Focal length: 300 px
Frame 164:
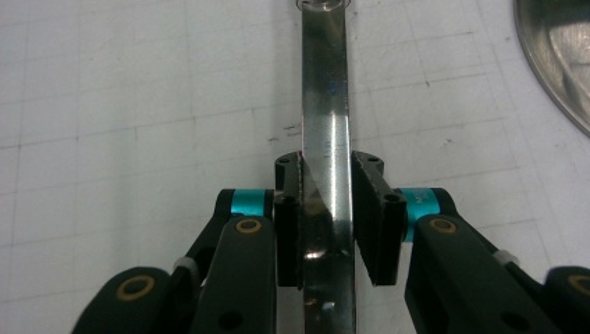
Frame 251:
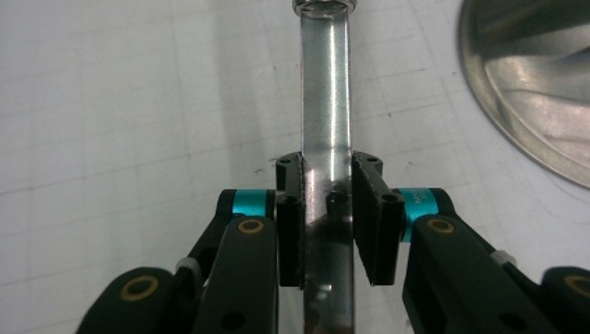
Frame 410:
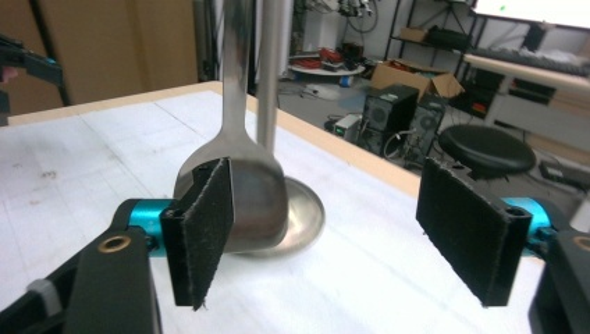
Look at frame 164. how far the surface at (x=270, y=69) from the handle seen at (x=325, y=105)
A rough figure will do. I'd say 4 centimeters.
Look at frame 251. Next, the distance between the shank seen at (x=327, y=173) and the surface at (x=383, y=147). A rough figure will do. It's about 6 centimeters.
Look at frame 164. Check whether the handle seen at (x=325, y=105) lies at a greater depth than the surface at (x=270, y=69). no
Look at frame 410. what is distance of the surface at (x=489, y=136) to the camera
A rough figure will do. Maybe 110 centimeters.
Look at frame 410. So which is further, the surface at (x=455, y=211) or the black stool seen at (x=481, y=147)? That would be the black stool seen at (x=481, y=147).
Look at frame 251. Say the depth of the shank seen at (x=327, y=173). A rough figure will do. 9 centimeters or so.
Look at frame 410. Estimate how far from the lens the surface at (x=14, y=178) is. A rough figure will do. The camera is 37 centimeters from the surface at (x=14, y=178).
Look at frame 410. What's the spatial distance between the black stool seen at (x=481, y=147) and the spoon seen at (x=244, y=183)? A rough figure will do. Roughly 104 centimeters in a straight line.
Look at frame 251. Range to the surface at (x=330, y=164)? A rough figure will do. It's 9 centimeters away.
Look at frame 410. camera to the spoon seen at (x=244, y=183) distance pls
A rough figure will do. That's 22 centimeters.
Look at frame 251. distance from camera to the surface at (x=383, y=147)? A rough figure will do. It's roughly 14 centimeters from the lens.
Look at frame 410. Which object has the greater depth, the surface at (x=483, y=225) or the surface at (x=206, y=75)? The surface at (x=206, y=75), by depth.
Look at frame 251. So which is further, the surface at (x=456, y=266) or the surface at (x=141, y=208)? I think the surface at (x=141, y=208).
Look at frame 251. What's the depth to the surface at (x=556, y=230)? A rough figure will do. About 12 centimeters.
